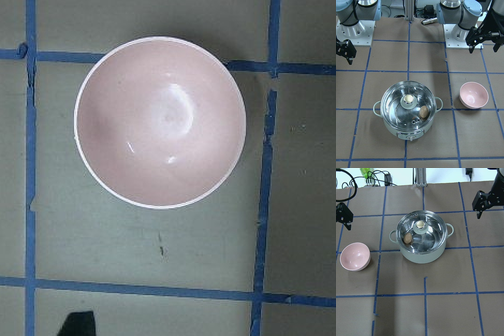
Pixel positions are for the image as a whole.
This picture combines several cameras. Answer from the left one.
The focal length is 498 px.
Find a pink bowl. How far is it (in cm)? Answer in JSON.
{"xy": [161, 123], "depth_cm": 48.5}
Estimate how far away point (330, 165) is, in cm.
49.5
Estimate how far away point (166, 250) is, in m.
0.51
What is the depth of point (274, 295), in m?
0.52
